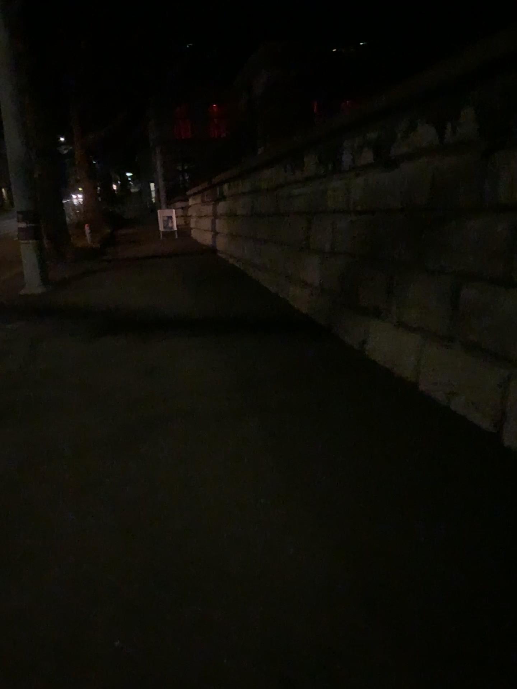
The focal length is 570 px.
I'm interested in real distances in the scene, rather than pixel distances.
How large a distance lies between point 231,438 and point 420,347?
1.71 m

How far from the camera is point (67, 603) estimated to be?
7.57ft

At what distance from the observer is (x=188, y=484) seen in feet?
10.6

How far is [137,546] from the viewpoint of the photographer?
2654 mm

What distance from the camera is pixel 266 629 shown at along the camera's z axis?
6.79ft

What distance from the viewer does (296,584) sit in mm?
2301

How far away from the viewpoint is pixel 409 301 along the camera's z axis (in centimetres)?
470

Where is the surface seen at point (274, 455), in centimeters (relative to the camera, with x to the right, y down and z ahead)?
(11, 72, 352)

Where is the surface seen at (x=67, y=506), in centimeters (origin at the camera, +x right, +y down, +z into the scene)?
(-102, 91, 309)

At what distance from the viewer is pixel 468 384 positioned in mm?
3840

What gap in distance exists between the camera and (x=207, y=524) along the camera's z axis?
2.80 meters

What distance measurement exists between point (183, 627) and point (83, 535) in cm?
88

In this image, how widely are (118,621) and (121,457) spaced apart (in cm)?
154

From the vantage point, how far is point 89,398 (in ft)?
15.8

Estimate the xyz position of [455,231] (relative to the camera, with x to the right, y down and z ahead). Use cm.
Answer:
(138, -74, 401)
